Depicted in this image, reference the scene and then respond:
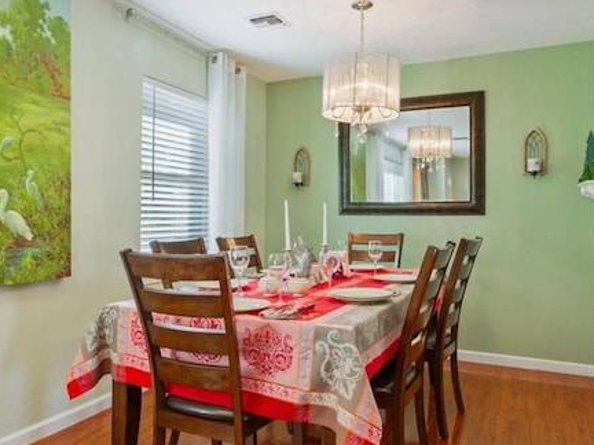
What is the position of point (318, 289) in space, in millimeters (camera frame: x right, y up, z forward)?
(97, -304, 2251)

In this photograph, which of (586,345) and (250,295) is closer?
(250,295)

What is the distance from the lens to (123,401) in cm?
191

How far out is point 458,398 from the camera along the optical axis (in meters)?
2.84

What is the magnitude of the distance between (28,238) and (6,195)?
24 cm

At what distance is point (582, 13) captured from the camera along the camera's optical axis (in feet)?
10.2

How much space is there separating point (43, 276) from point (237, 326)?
4.51 feet

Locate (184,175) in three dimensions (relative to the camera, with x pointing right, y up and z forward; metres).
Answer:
(-0.86, 0.36, 3.73)

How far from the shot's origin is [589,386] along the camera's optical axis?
3.33m

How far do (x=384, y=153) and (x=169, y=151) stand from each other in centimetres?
181

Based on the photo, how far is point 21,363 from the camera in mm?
2435

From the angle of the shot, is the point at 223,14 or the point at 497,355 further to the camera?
the point at 497,355

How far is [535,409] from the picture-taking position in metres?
2.91

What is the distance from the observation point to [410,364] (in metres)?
2.03

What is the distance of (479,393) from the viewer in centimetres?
320

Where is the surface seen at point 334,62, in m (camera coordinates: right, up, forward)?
(0.22, 0.94, 2.85)

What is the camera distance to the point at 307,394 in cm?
156

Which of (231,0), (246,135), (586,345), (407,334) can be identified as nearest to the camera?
(407,334)

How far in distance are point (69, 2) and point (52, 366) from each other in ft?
6.48

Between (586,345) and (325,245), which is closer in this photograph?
(325,245)

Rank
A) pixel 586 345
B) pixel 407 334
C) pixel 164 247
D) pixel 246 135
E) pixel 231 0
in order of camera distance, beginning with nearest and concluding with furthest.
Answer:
pixel 407 334 → pixel 164 247 → pixel 231 0 → pixel 586 345 → pixel 246 135

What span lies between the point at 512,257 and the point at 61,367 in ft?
10.5

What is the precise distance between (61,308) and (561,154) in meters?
3.54
